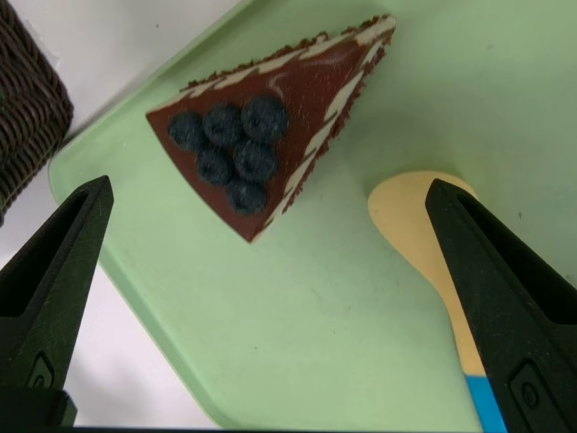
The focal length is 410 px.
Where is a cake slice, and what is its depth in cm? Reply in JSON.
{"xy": [247, 126], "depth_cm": 13.9}
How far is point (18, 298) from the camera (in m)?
0.079
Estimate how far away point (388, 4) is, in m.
0.142
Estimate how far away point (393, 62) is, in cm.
15.0
